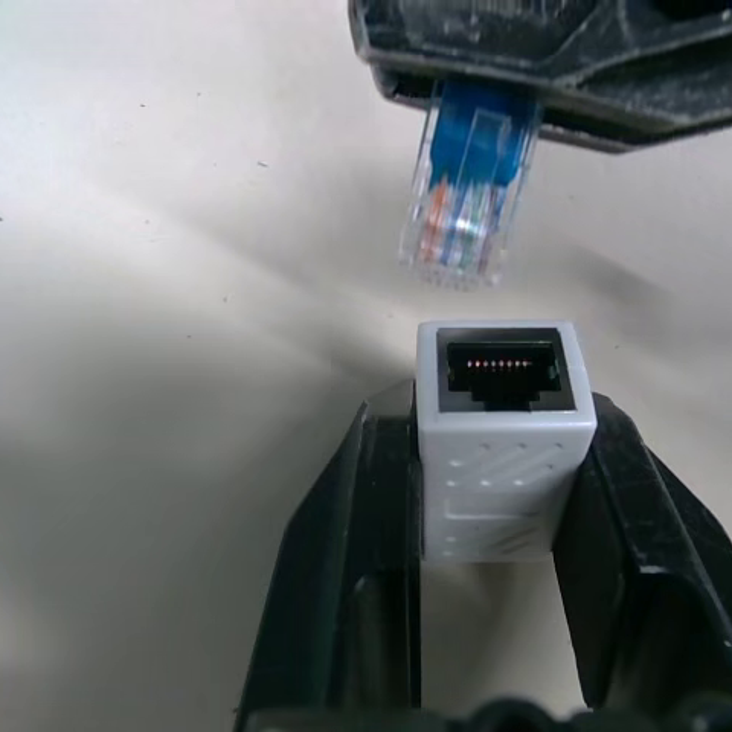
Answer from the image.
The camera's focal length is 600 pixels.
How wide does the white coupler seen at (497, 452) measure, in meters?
Approximately 0.021 m.
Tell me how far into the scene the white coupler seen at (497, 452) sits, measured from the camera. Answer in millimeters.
Roughly 73 mm from the viewpoint.
